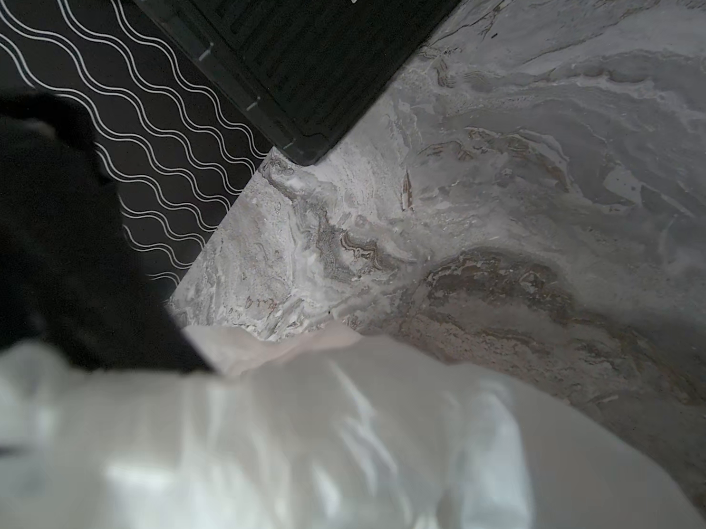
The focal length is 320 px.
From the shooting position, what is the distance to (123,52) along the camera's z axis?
1.359 ft

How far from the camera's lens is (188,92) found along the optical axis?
481 mm

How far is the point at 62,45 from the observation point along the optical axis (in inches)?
14.70

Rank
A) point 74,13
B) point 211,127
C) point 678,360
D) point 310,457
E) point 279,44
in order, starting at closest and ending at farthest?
point 310,457
point 678,360
point 279,44
point 74,13
point 211,127

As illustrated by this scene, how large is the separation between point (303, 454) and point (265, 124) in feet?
1.25

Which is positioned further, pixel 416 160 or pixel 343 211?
pixel 343 211

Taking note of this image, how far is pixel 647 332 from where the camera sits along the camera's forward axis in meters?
0.22

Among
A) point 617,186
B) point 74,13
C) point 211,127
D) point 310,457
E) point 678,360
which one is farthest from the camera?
point 211,127

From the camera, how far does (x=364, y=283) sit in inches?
13.75

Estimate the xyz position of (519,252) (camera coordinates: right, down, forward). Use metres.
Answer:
(0.145, -0.010, 0.281)

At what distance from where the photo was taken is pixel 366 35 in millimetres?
385

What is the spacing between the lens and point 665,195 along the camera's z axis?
24.6 centimetres

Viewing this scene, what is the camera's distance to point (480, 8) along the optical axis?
41.6 centimetres

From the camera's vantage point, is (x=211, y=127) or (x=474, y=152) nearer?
(x=474, y=152)

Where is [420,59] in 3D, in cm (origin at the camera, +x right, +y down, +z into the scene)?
(9.2, -26.3, 43.6)

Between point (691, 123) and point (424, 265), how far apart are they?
0.23 meters

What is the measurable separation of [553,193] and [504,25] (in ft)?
0.77

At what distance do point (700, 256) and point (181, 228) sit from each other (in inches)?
25.01

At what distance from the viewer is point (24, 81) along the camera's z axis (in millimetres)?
365

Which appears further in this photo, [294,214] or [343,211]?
[294,214]

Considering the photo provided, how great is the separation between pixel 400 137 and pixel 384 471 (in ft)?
1.25

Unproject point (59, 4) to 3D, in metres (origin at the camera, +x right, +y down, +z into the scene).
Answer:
(-0.345, -0.285, 0.359)

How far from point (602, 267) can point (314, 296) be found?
0.890 ft
